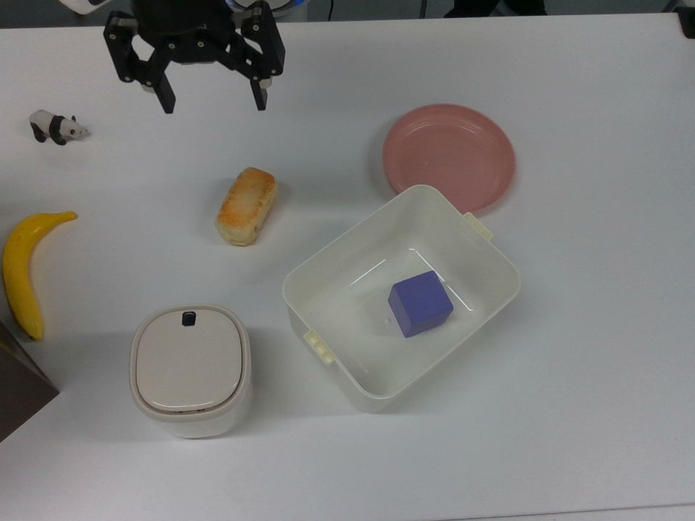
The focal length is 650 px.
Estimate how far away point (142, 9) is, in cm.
49.5
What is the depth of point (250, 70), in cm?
57.1
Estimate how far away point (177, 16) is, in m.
0.495
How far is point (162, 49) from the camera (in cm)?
54.6
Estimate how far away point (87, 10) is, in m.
0.444
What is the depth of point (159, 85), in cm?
60.1
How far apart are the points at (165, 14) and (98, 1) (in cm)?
6.0
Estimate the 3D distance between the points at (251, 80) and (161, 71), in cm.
8.0
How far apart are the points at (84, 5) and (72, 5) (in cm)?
0.8
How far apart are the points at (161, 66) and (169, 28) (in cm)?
6.8
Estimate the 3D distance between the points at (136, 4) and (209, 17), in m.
0.056
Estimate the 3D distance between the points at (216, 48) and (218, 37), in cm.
0.8
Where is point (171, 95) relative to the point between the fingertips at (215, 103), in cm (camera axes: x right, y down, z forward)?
-4.4, -0.8, 0.3
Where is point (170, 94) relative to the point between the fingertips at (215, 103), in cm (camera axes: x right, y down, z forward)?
-4.4, -0.8, 0.0
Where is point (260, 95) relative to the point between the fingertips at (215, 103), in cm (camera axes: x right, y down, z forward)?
4.6, -0.1, -2.6
